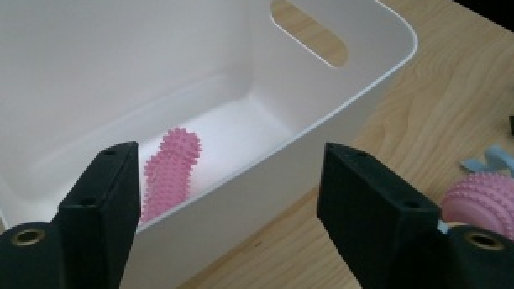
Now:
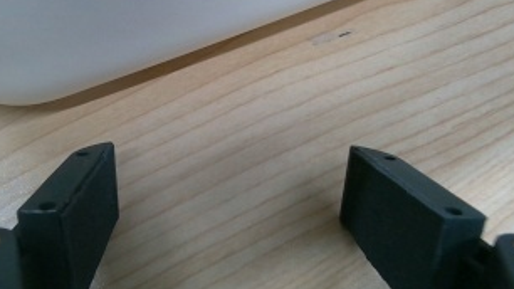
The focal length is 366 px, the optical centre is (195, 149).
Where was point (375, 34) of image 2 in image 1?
[272, 242]
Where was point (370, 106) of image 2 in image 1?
out of view
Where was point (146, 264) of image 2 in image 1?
out of view
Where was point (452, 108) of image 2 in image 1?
[308, 284]
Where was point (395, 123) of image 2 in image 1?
out of view
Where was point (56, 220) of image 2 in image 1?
on the gripper
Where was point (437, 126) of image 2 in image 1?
out of view
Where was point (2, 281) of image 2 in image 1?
on the gripper
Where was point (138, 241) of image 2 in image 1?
out of view
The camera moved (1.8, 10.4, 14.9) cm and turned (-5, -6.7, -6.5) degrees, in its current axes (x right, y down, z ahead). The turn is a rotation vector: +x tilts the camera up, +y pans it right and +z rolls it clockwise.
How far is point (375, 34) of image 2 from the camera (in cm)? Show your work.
In image 1: (272, 242)
Lens distortion: small
Corrected for the turn = (272, 242) rotated by (5, 6.7, 6.5) degrees = (306, 222)
Disparity in y = 222 − 34 = 188 px
Pixels from centre = 222 − 149 = 73 px
Depth = (focal length × move down − pixels from centre × move ahead) / disparity = (366 × 10.4 − 73 × 14.9) / 188 = (3806.4 − 1087.7) / 188 = 2718.7 / 188 = 14.5 cm
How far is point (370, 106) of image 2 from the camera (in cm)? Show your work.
In image 1: out of view, so can't triangulate
Depth ≈ 12.7 cm
